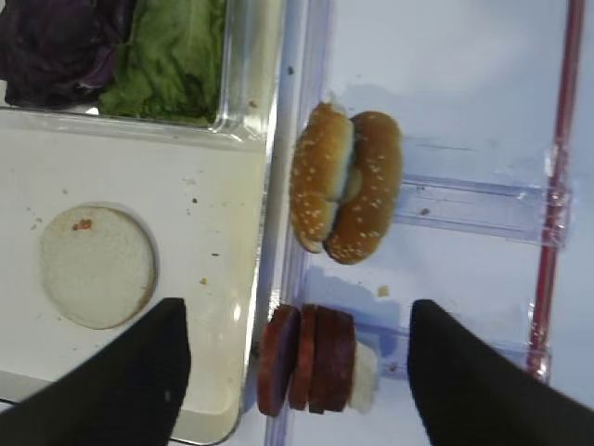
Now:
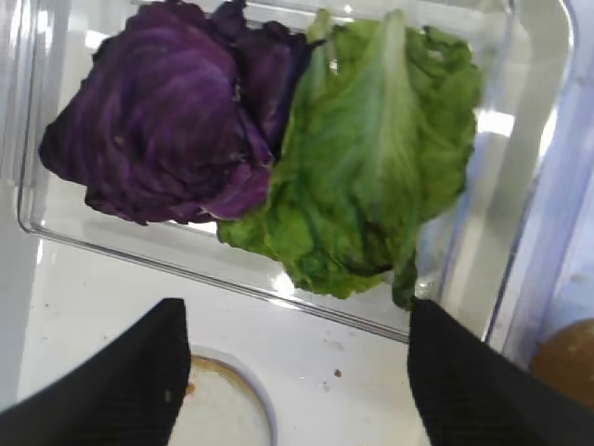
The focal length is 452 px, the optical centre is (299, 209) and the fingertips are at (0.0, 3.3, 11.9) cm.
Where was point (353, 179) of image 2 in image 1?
[171, 47]
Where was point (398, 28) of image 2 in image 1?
out of view
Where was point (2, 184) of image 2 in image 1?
out of view
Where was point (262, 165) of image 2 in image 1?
[114, 45]
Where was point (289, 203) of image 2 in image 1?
[132, 65]
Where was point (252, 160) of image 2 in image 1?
[107, 42]
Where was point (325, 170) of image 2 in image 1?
[151, 41]
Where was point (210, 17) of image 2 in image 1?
out of view
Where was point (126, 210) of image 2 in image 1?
[31, 93]
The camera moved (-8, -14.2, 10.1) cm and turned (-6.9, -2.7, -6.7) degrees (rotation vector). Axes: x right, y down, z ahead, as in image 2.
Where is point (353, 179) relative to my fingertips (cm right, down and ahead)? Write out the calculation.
Same point in image 1: (171, 47)
Lens distortion: small
Corrected for the turn = (171, 47) rotated by (6.9, 2.7, 6.7) degrees = (211, -29)
Disparity in y = -29 - 179 = -208 px
Pixels from centre = -29 - 209 = -238 px
Depth = (focal length × move down - pixels from centre × move ahead) / disparity = (452 × (-14.2) - (-238) × 10.1) / (-208) = (-6418.4 - (-2403.8)) / (-208) = -4014.6 / (-208) = 19.3 cm
Right of the camera = (x - centre x) × depth / focal length = (353 - 299) × 19.3 / 452 = 2.3 cm
Down from the camera = (y - centre y) × depth / focal length = (179 - 209) × 19.3 / 452 = -1.3 cm
Offset = (right, down, depth) - fingertips = (2.3, -1.3, 19.3) - (0.0, 3.3, 11.9) = (2.3, -4.6, 7.4) cm
Would the fingertips close on that exact spot? no
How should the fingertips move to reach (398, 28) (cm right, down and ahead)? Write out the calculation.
Same point in image 1: out of view, so can't triangulate
Depth ≈ 19.3 cm
Right of the camera = (x - centre x) × depth / focal length = (398 - 299) × 19.3 / 452 = 4.2 cm
Down from the camera = (y - centre y) × depth / focal length = (28 - 209) × 19.3 / 452 = -7.7 cm
Offset = (right, down, depth) - fingertips = (4.2, -7.7, 19.3) - (0.0, 3.3, 11.9) = (4.2, -11.0, 7.4) cm
Would the fingertips close on that exact spot? no
